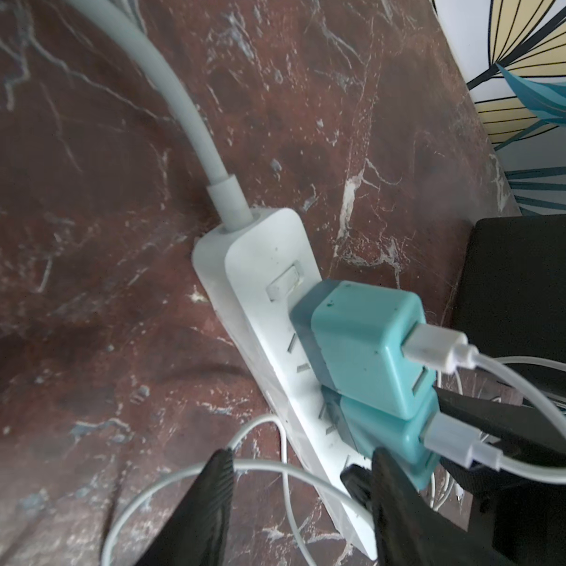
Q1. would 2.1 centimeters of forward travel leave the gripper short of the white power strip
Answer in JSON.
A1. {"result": true}

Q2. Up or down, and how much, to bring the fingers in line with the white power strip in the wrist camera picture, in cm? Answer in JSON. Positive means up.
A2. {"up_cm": 4.0}

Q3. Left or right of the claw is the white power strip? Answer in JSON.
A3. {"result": "left"}

